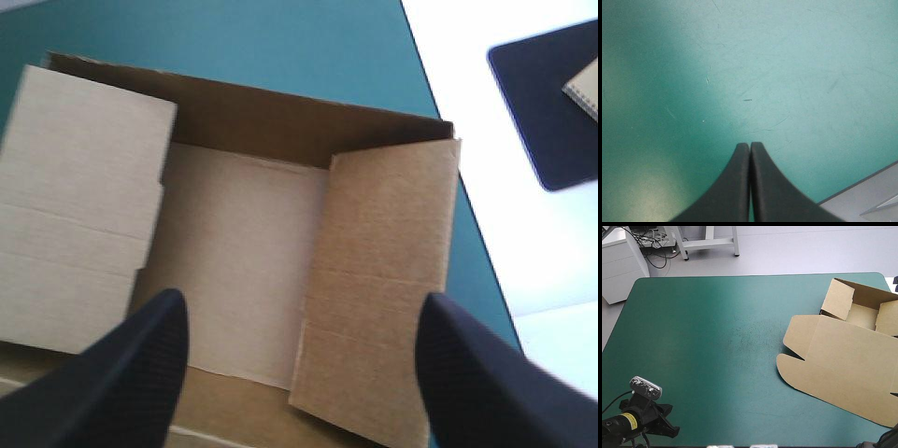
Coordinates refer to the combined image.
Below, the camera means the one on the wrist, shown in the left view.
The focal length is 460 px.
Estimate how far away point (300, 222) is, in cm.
37.6
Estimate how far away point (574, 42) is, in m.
0.456
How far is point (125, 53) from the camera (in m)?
0.436
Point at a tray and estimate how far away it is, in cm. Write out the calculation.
Position in the image: (546, 111)
Endpoints: (541, 35), (581, 182)
Size in pixels = sqrt((581 - 541)^2 + (182 - 35)^2) = 152 px
Real size: about 15.1 cm
Depth = focal length * real size / size in pixels = 460 * 15.1 / 152 = 45.7 cm
